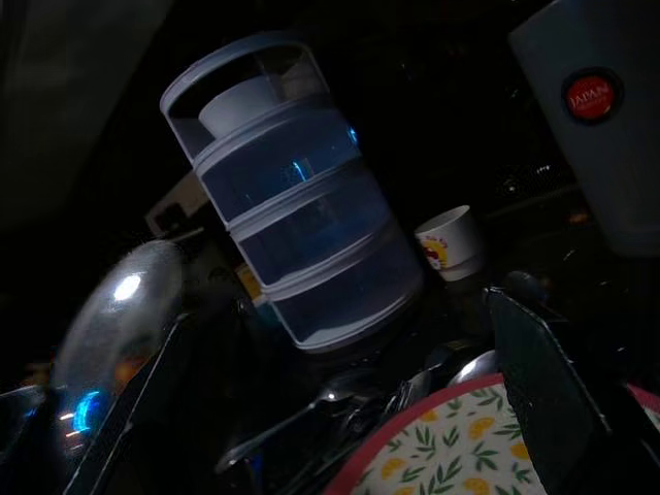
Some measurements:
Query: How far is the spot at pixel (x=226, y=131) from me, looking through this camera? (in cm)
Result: approx. 55.4 cm
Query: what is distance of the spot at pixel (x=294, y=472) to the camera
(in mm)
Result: approx. 324 mm
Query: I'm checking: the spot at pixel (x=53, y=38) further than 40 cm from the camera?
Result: yes
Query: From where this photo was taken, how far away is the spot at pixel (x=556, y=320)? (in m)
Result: approx. 0.079 m
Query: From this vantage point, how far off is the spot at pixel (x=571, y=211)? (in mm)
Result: approx. 517 mm
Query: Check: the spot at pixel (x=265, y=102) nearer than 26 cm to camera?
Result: no
